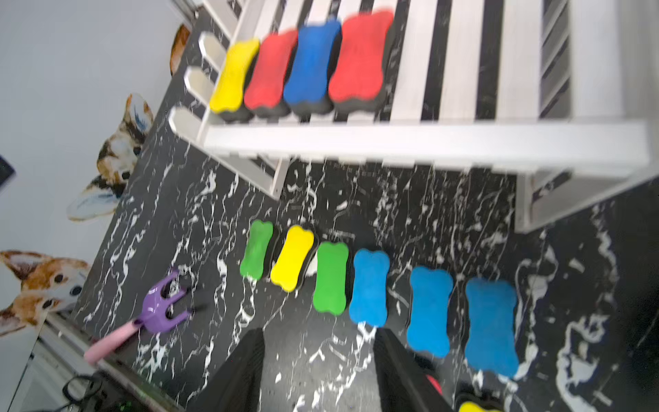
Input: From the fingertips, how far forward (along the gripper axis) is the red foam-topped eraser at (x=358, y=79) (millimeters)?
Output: 112 mm
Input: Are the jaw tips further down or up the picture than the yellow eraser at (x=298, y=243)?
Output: Down
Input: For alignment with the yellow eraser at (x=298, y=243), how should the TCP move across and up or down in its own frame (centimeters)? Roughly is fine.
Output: Left: 3 cm, down: 8 cm
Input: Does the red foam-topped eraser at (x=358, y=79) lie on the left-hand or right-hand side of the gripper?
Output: Right
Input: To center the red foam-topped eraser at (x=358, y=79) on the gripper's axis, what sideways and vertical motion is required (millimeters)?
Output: Right: 24 mm, up: 91 mm
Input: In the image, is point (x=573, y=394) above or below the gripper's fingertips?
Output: Below
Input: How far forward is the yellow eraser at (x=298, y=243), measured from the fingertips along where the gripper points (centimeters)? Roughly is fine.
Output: 18 cm
